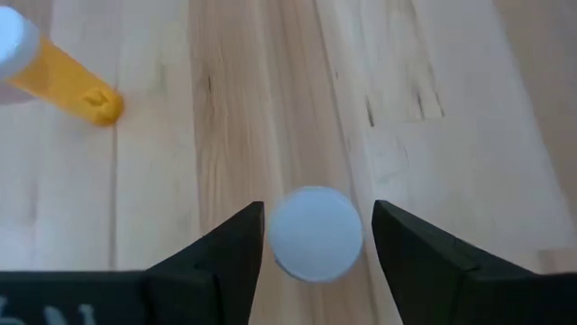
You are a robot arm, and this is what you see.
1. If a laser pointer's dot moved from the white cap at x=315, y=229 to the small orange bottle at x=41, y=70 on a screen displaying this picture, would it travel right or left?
left
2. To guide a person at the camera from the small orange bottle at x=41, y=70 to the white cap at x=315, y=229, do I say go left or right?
right
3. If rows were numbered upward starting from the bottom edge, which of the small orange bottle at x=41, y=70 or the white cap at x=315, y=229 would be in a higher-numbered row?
the small orange bottle
